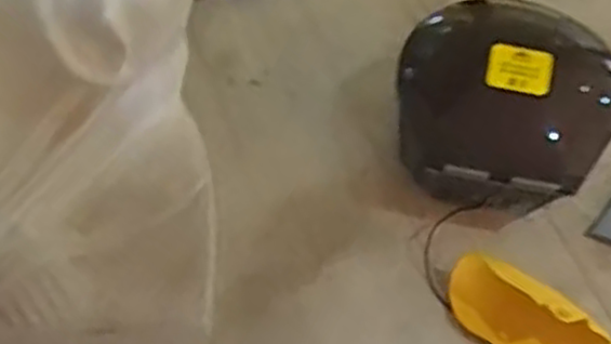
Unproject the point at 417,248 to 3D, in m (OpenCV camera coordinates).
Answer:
(0.157, 0.107, 1.132)

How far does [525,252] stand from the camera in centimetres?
114.1

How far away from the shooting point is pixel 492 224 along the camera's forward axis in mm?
1157

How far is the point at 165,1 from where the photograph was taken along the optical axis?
2.624 feet

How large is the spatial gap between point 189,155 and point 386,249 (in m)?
0.303

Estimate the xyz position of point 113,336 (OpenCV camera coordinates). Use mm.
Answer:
(-241, 206, 1006)

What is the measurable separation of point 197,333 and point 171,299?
0.059 metres

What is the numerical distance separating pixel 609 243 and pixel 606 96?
21.2 cm

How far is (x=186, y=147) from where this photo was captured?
44.09 inches

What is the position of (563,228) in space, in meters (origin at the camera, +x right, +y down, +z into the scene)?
(0.373, 0.082, 1.175)

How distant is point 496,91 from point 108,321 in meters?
0.589

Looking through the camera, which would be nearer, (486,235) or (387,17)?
(486,235)

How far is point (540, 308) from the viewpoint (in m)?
1.045

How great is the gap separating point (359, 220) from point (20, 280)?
0.461 metres

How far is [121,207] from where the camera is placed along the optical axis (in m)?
1.061

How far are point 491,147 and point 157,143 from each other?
0.455 meters

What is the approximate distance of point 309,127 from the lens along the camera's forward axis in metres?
1.325

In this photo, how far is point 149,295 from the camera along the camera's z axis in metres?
1.013

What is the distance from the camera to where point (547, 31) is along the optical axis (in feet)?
4.237
